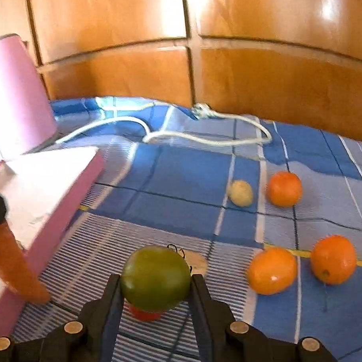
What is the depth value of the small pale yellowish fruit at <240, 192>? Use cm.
Its depth is about 24.5 centimeters.
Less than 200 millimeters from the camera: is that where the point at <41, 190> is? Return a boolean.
false
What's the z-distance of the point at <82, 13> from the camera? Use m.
0.413 meters or so.
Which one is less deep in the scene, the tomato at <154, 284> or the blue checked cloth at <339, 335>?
That would be the tomato.
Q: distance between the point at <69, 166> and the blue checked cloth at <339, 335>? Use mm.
The distance is about 352 millimeters.
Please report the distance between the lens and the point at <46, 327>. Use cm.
It's 13.1 centimeters away.
